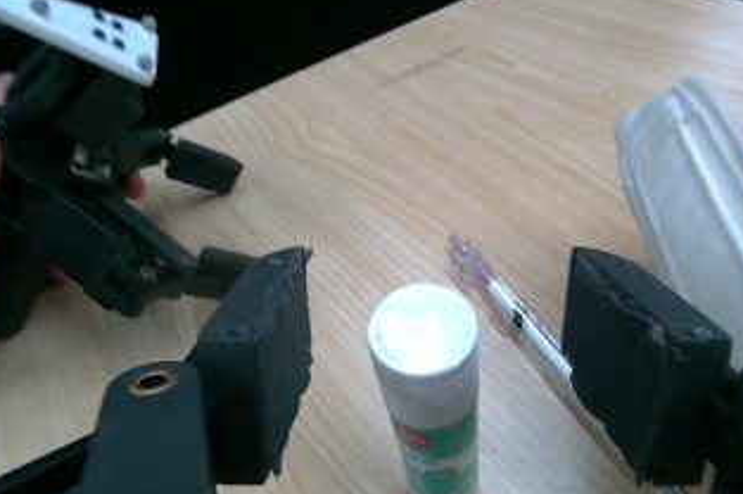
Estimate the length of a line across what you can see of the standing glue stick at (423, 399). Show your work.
Physical size ≈ 2.4 cm
Edge pixels: (383, 399), (478, 399)
Size in the image = 478 - 383 = 95 px
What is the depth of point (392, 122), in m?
0.354
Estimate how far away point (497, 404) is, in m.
0.204
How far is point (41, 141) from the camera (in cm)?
20.7
